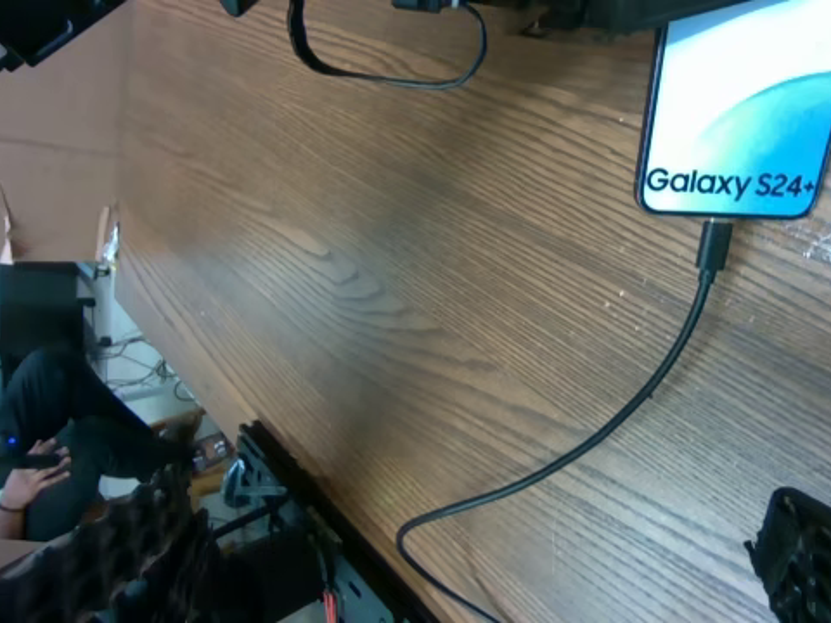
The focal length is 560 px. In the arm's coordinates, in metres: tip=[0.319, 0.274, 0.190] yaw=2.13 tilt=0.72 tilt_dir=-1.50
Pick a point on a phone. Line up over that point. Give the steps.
Phone: at (757, 57)
Spot straight below the gripper: (766, 349)
Error right in the image ≈ -0.007 m
Error up in the image ≈ 0.124 m
Image right, in the arm's axes = (cos(yaw), sin(yaw)) = (cos(2.13), sin(2.13)) = (-0.531, 0.848)
Image up, in the arm's axes = (-sin(yaw), cos(yaw)) = (-0.848, -0.531)
Move = error right * image right + error up * image up = -0.007 * (-0.531, 0.848) + 0.124 * (-0.848, -0.531) = (-0.101, -0.072) m
Goal = tip + move = (0.319, 0.274) + (-0.101, -0.072) = (0.218, 0.202) m
Distance to move = sqrt((-0.101)^2 + (-0.072)^2) = 0.124 m
Lined up to begin with (within 0.02 m)? 0.124 >= 0.02, so no
